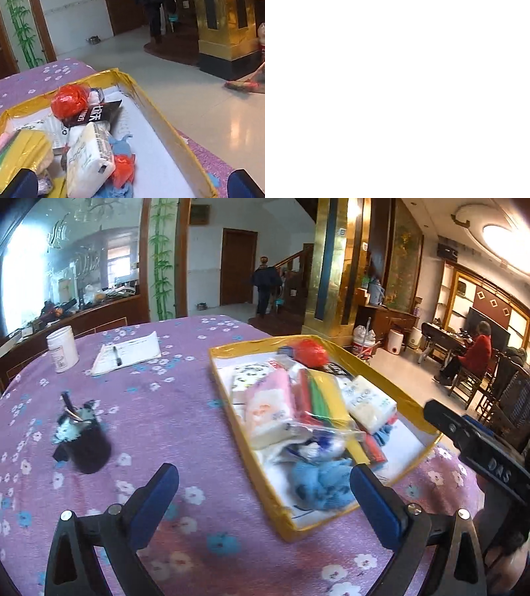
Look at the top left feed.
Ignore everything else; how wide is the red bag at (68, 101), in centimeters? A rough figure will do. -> 5 centimeters
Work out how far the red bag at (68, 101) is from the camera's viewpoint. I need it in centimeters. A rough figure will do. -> 27 centimeters
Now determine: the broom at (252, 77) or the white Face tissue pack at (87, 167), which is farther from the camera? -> The broom
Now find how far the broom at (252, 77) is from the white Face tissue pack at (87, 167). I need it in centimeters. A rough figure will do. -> 197 centimeters
